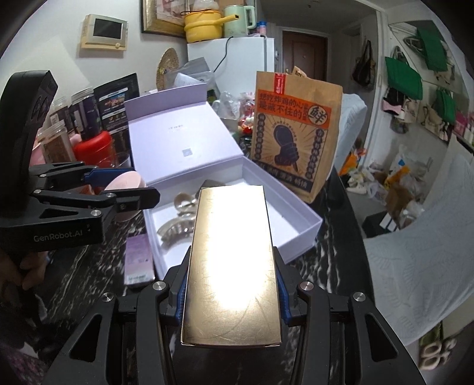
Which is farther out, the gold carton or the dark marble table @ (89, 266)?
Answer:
dark marble table
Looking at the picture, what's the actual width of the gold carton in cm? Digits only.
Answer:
4.3
